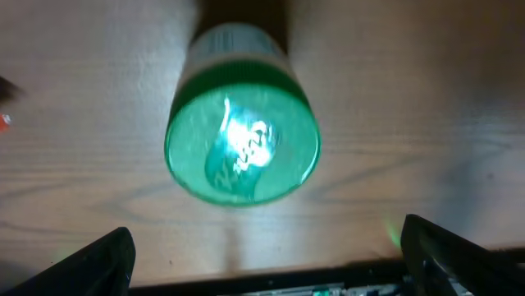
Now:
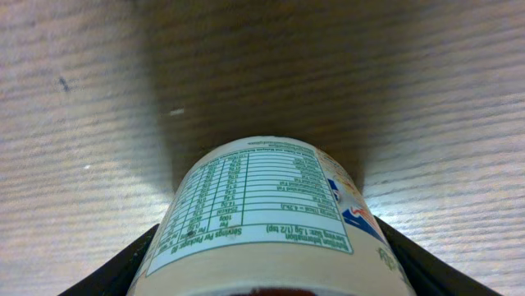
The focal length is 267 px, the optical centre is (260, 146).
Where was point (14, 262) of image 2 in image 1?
[51, 105]
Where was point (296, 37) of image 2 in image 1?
out of view
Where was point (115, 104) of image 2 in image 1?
out of view
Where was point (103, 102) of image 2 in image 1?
out of view
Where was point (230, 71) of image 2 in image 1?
out of view
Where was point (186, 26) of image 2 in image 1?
out of view
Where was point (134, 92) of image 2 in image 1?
out of view
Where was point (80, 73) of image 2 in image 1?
out of view
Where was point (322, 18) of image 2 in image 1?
out of view
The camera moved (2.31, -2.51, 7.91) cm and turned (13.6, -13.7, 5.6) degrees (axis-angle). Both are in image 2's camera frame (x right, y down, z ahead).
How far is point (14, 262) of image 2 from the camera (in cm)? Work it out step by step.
In image 1: (51, 105)
Lens distortion: small
With the camera's turn undone = (51, 105) rotated by (-13.6, 13.7, -5.6) degrees = (139, 185)
Disparity in x = 139 - 14 = 125 px
Pixels from centre = 139 - 260 = -121 px
Depth = (focal length × move right - pixels from centre × move ahead) / disparity = (267 × 2.31 - (-121) × 7.91) / 125 = (616.77 - (-957.11)) / 125 = 1573.88 / 125 = 12.6 cm
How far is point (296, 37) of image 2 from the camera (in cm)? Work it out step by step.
In image 1: out of view, so can't triangulate
Depth ≈ 7.8 cm
